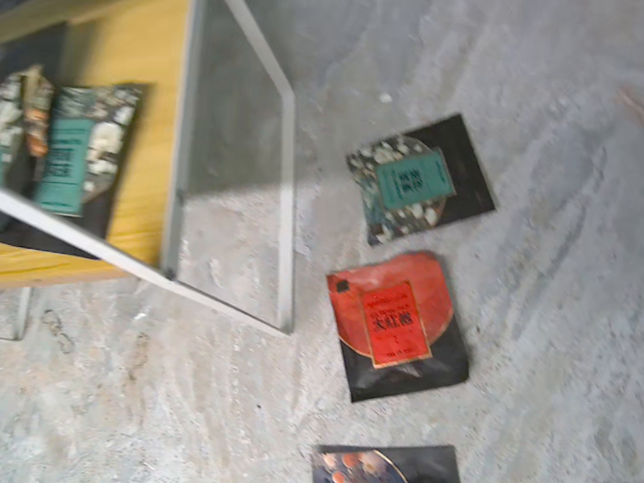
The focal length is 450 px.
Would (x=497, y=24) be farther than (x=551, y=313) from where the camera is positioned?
Yes

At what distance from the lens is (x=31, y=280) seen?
0.20m

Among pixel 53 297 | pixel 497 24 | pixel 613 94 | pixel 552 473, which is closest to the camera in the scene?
pixel 552 473

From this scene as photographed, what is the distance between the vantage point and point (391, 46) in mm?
379

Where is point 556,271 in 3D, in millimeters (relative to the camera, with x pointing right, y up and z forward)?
(137, -18, 300)

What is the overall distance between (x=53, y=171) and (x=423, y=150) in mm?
247

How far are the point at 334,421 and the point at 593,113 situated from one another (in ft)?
0.82

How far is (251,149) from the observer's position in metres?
0.39

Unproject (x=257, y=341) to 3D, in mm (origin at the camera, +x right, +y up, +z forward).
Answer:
(-50, -71, 334)

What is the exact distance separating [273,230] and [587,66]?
0.761 ft

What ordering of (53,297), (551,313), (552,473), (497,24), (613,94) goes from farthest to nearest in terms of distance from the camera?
(53,297) → (497,24) → (613,94) → (551,313) → (552,473)

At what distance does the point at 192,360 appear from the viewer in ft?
1.12

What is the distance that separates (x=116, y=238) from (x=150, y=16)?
11.7cm

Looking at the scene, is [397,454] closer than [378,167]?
Yes

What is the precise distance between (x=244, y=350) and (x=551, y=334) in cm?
19.9

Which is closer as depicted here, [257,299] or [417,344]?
[417,344]

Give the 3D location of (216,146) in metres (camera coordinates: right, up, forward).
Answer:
(-0.096, 0.080, 0.396)

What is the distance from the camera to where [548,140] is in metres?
0.32

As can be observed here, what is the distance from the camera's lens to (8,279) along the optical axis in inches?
8.15

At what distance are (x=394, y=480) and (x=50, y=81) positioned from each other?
30.6 centimetres

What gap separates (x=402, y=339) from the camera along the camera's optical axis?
1.000ft

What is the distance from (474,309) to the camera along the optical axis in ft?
1.00

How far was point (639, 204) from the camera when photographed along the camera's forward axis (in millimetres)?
299
